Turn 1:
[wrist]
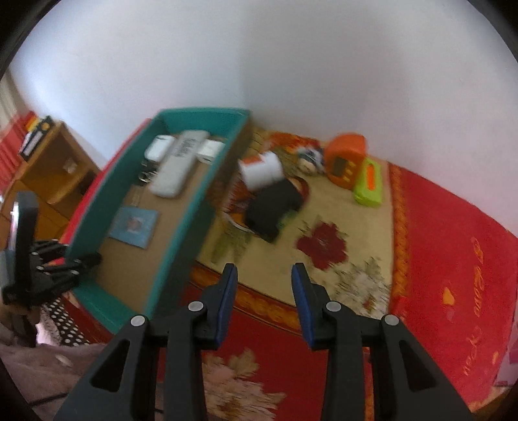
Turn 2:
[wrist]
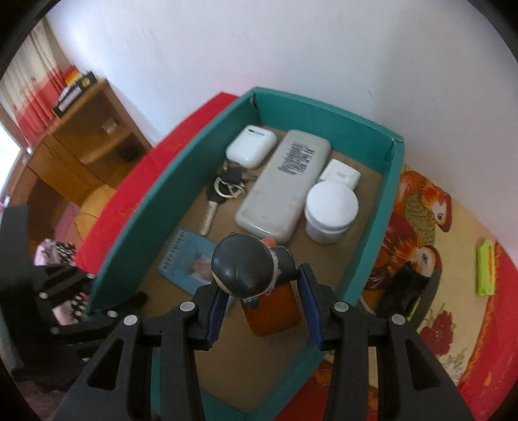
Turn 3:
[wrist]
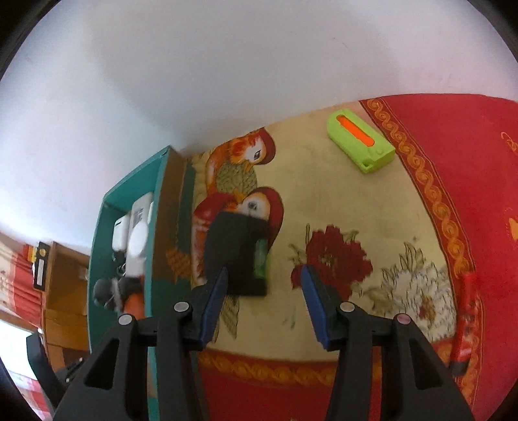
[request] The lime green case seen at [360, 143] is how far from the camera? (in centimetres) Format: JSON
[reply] {"result_cm": 16.5}
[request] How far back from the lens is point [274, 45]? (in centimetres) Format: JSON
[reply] {"result_cm": 15.0}
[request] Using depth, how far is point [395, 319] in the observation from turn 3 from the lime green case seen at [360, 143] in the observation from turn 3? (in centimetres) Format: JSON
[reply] {"result_cm": 15.8}
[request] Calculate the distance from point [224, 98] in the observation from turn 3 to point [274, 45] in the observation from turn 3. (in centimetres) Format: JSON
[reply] {"result_cm": 8.9}
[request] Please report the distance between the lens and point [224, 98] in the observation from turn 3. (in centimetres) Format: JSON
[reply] {"result_cm": 20.7}
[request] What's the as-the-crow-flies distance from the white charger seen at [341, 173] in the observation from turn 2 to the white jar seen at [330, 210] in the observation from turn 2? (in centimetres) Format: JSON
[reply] {"result_cm": 6.0}
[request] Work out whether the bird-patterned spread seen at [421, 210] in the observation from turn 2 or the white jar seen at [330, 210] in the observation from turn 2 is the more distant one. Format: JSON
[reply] {"result": "bird-patterned spread"}
